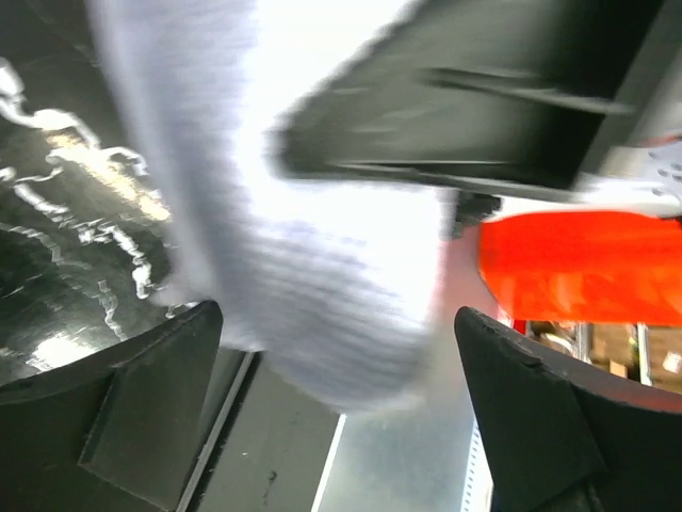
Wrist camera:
Input: checking depth order, the point at (288, 395) or the point at (452, 305) nearer the camera?
Output: point at (288, 395)
Input: how far away is the point at (650, 51) from the camera in this shot
Report lengths in millimetres. Just the number.
Output: 86
Input: Is it the case that the point at (41, 296) is closer to the camera than the point at (114, 175)?
Output: Yes
Input: Can you tell how far the point at (558, 33) is from the camera (millimetres)? Just the number.
Output: 83
Input: What's the distance from my viewpoint to the point at (522, 186) (millimetres)? Just the number.
Output: 101
Input: Let me check the distance from the point at (288, 395) to the point at (452, 305). Report lengths in millimetres. Just the number.
Output: 361
Input: Next, the distance between the point at (650, 51) and the point at (558, 33). Report lengths in millimetres. Just the number.
Output: 21
